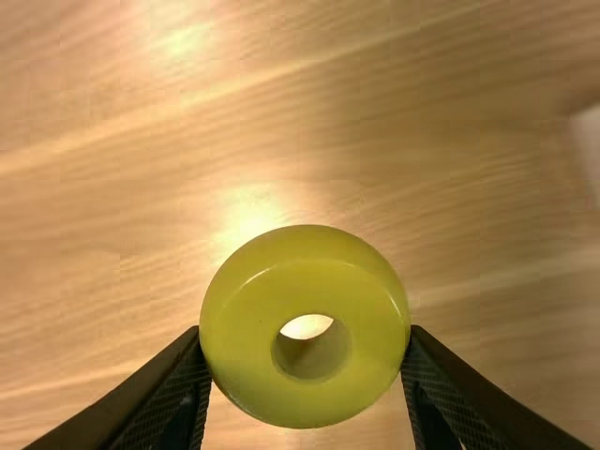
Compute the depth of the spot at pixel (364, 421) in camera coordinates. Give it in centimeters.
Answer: Close to 27.0 cm.
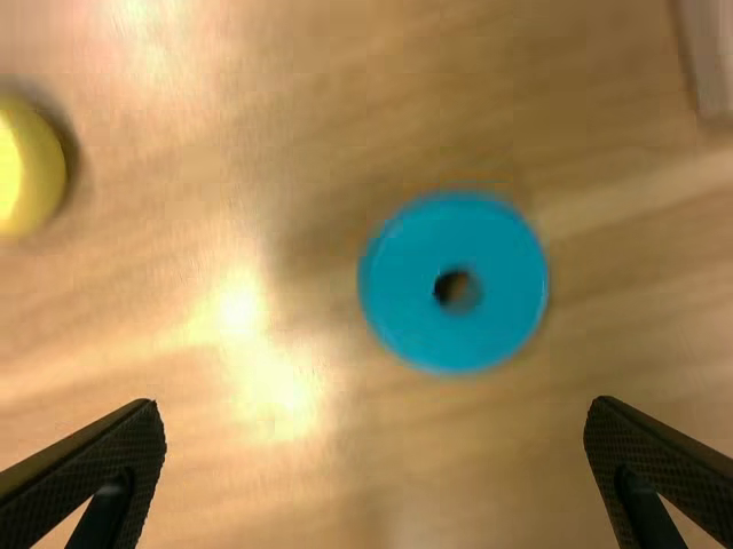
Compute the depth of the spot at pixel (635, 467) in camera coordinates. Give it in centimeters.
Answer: Close to 6.7 cm.
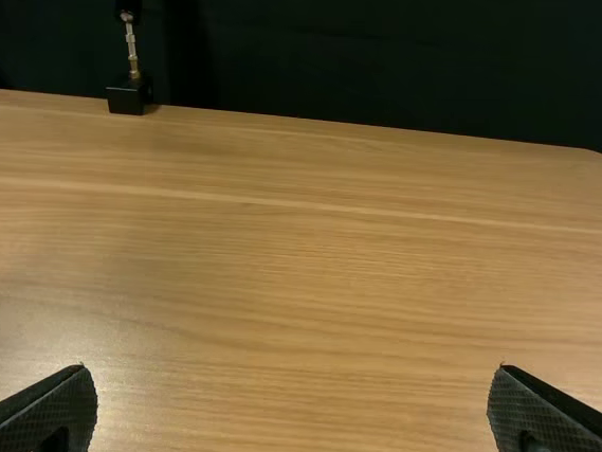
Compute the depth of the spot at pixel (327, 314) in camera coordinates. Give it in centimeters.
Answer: Close to 30.2 cm.
